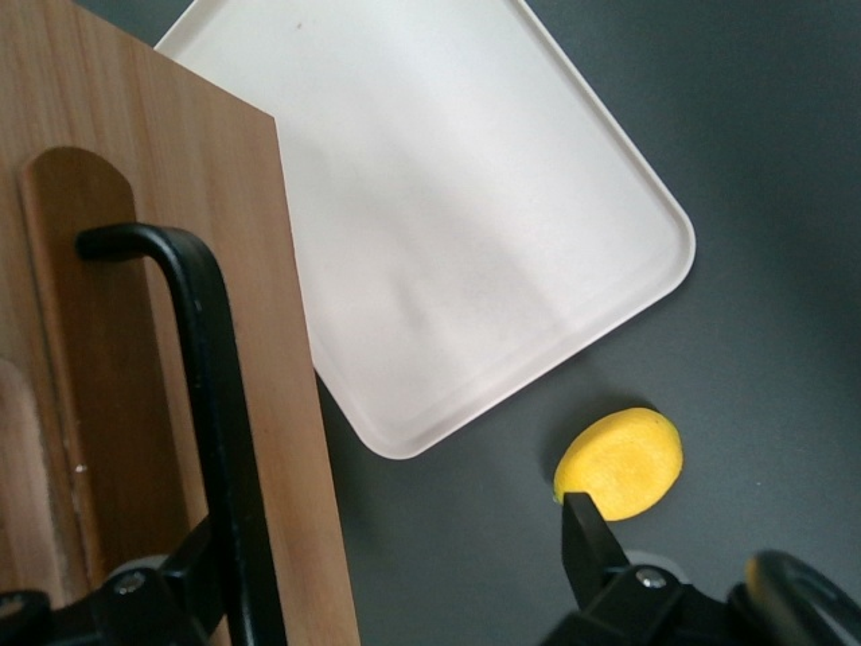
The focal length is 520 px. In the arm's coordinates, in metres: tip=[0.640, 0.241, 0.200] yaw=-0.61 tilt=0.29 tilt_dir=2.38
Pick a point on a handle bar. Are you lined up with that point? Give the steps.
Handle bar: pixel (203, 377)
Spot straight below the gripper: (513, 373)
Gap right in the image ≈ -0.029 m
Gap up in the image ≈ 0.045 m
Image right, in the arm's axes = (cos(yaw), sin(yaw)) = (cos(-0.61), sin(-0.61)) = (0.820, -0.573)
Image up, in the arm's axes = (-sin(yaw), cos(yaw)) = (0.573, 0.820)
Move = gap right · image right + gap up · image up = -0.029 · (0.820, -0.573) + 0.045 · (0.573, 0.820) = (0.002, 0.054) m
Goal = tip + move = (0.640, 0.241) + (0.002, 0.054) = (0.642, 0.295) m
Distance to move = √(0.002² + 0.054²) = 0.054 m
Lined up (within 0.02 m)? 0.054 ≥ 0.02, so no
